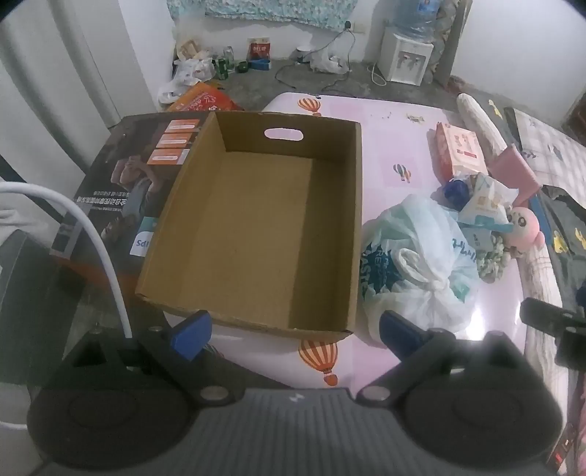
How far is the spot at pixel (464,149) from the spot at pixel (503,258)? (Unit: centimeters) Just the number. 26.8
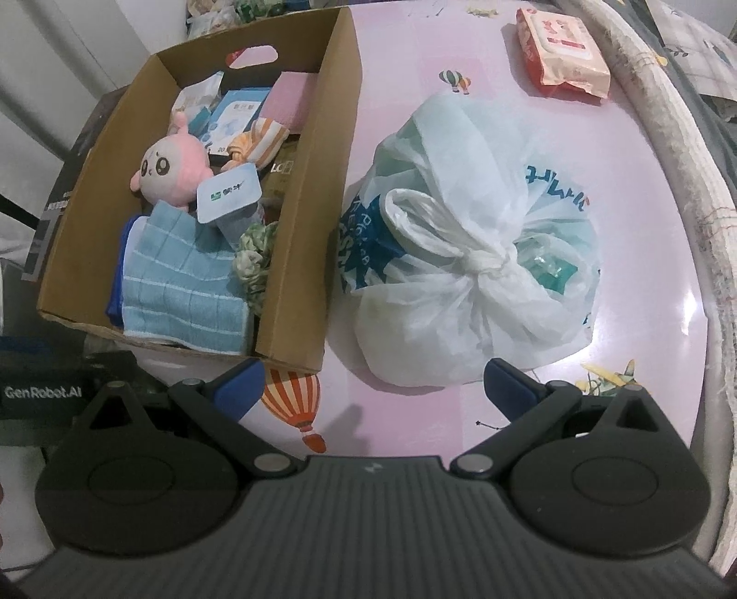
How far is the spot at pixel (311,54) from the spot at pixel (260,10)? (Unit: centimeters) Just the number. 149.7
